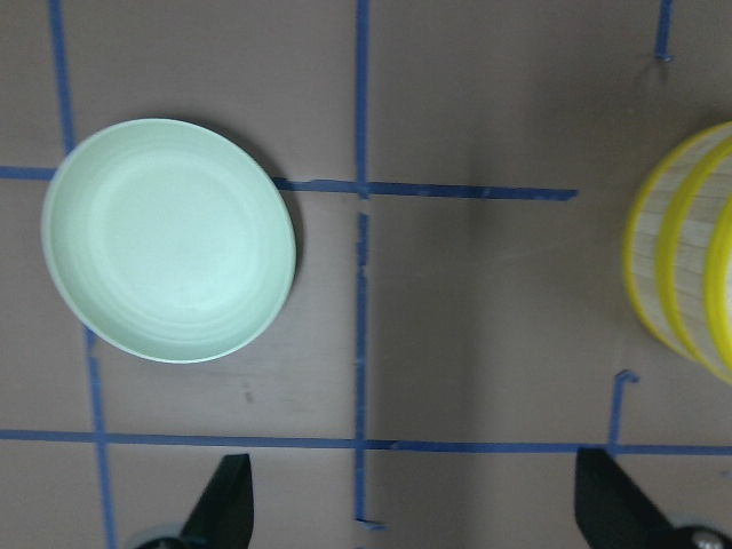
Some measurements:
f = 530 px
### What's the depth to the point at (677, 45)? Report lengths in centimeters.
About 43.6 centimeters.

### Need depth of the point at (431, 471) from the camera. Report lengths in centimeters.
About 51.0 centimeters.

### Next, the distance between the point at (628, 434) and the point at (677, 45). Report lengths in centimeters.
About 34.9 centimeters.

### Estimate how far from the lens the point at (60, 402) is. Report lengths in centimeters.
About 48.5 centimeters.

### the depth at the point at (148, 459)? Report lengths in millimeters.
About 499 millimeters.

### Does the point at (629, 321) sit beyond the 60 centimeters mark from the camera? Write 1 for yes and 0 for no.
0

